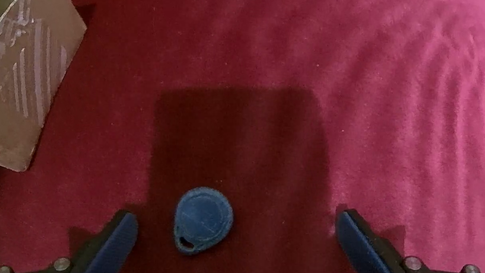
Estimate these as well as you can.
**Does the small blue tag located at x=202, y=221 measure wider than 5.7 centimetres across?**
no

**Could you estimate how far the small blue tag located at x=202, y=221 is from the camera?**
10.6 centimetres

